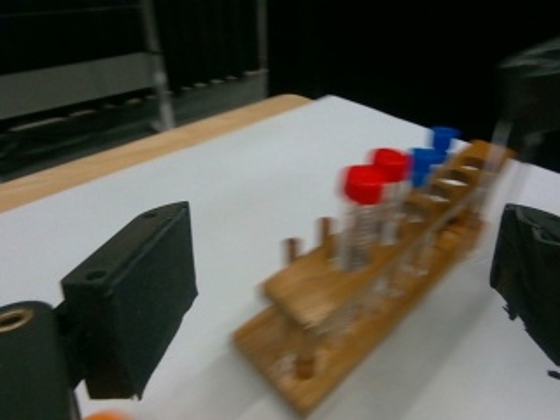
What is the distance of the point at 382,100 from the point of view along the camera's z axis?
1.171m

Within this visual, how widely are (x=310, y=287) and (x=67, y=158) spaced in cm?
183.9

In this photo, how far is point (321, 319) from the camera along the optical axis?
166 mm

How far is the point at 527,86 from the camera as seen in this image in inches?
5.34

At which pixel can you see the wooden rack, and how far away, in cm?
[357, 296], 18.4 cm

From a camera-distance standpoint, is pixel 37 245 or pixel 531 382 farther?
pixel 37 245

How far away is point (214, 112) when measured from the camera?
2141 millimetres

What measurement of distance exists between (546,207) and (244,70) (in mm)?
2484

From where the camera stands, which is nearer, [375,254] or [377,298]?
[375,254]

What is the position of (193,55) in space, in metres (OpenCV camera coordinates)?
(-0.517, -0.933, 2.329)

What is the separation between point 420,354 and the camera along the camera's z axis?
24.4 cm

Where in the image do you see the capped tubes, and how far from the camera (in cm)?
(366, 217), 17.8 cm

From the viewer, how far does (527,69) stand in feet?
0.460

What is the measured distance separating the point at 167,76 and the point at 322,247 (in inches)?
91.85

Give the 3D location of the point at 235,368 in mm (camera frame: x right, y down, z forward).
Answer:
(-28, 100, 241)

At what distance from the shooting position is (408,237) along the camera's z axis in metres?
0.211

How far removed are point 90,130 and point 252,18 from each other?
1.256 meters

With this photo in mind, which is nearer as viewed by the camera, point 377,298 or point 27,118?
point 377,298

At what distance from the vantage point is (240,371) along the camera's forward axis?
23.8cm
